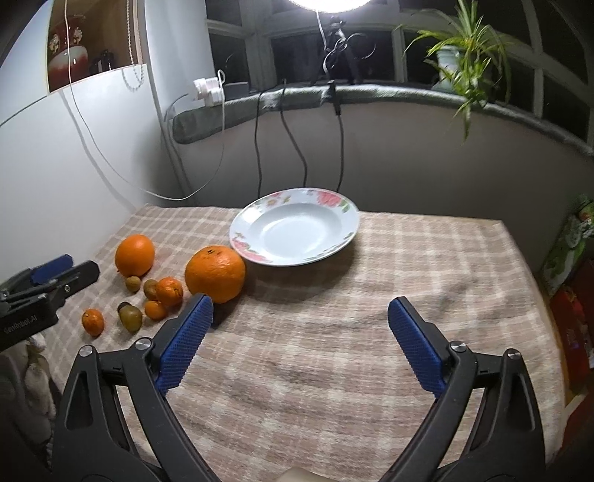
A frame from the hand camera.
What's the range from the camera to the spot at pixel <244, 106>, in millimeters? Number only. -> 431
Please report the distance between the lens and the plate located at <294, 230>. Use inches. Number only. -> 13.1
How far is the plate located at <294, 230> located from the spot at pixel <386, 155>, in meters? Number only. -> 0.249
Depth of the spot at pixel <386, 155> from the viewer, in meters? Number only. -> 0.414
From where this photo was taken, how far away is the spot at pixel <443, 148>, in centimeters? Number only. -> 36.3
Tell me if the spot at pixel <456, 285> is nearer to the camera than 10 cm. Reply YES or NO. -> NO.
